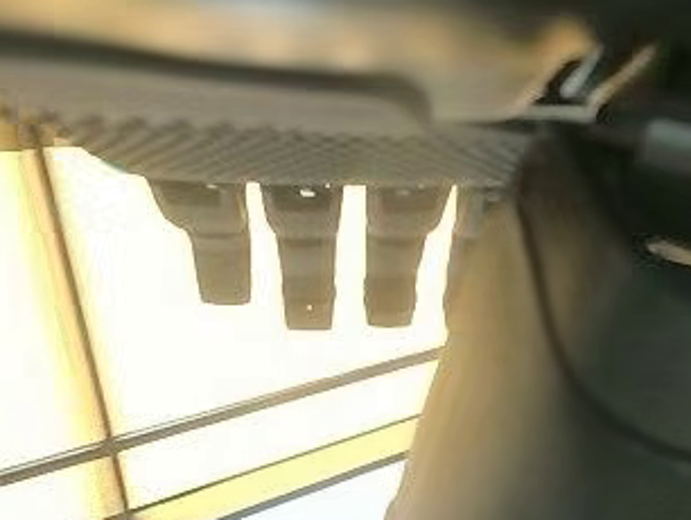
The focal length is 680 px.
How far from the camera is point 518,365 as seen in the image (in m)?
0.060

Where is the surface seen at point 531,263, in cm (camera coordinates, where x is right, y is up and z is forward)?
(1.6, -0.1, 5.9)

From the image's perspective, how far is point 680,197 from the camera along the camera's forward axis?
2.08 inches

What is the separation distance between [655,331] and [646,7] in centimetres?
2.3

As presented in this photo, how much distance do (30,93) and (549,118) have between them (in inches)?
1.79

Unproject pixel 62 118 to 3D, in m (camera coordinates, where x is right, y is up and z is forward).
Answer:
(-0.027, 0.013, 0.070)

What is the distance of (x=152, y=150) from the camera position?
7.8 cm

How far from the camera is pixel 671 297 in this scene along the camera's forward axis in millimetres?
48

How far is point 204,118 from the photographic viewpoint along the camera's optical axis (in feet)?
0.225

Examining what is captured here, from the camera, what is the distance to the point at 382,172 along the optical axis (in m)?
0.080

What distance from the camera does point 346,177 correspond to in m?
0.083

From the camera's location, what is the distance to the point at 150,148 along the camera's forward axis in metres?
0.077

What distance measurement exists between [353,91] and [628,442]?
36 millimetres

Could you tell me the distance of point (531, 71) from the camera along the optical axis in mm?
56

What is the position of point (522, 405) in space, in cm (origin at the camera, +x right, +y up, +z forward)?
(1.6, -1.3, 5.9)

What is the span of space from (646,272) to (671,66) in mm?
17
